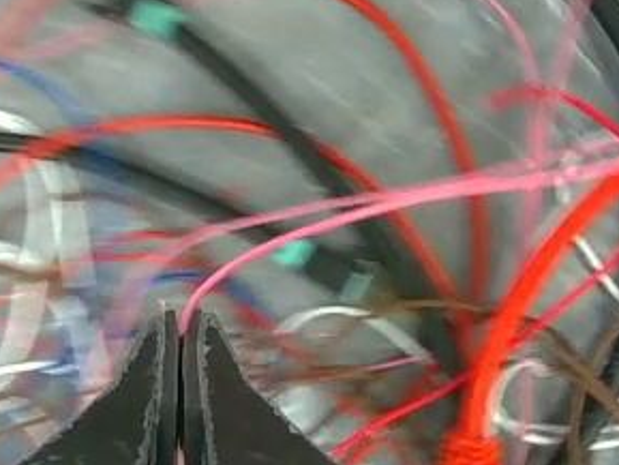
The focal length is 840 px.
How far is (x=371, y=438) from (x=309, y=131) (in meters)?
0.08

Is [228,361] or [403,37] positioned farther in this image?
[403,37]

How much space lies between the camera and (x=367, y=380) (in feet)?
0.74

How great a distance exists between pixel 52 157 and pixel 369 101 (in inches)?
3.66

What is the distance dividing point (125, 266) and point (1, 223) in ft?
0.14

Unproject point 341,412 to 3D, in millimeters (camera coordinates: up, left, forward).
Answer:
(-48, -8, 227)

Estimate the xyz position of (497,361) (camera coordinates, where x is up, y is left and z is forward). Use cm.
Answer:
(-2.9, -4.2, 19.9)

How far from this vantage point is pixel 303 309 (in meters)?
0.23

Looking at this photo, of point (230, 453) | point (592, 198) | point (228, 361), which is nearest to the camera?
point (230, 453)

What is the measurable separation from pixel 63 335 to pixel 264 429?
6.33 inches

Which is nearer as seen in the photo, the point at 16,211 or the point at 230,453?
the point at 230,453

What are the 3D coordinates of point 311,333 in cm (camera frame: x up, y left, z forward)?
(-2.7, 0.0, 23.0)

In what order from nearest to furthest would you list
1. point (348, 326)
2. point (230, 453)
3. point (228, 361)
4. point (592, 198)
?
point (230, 453), point (228, 361), point (592, 198), point (348, 326)

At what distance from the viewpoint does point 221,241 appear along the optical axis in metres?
0.24

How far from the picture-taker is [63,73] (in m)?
0.24

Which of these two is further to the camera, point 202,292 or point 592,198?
point 202,292

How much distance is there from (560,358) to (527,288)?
0.087ft

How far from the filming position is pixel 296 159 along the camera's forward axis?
23.3 centimetres

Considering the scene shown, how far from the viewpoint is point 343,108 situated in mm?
233

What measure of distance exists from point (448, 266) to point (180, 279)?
0.241 feet

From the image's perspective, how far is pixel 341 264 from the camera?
0.22 m

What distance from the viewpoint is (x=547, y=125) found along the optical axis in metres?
0.23

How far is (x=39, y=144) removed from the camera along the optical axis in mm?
240
